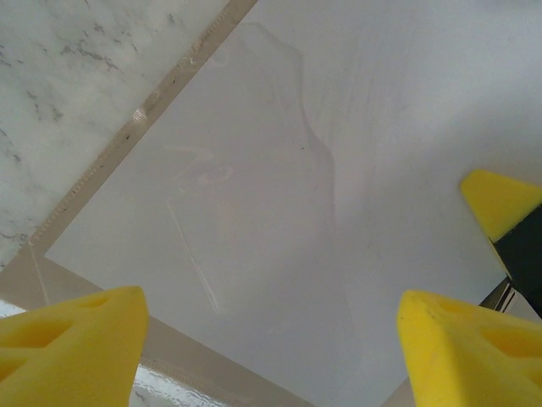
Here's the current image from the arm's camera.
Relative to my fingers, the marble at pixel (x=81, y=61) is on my left.
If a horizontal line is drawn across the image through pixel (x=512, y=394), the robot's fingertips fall above it.
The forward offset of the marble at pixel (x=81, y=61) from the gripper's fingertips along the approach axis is 7.7 centimeters.
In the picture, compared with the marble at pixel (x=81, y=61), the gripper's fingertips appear lower.
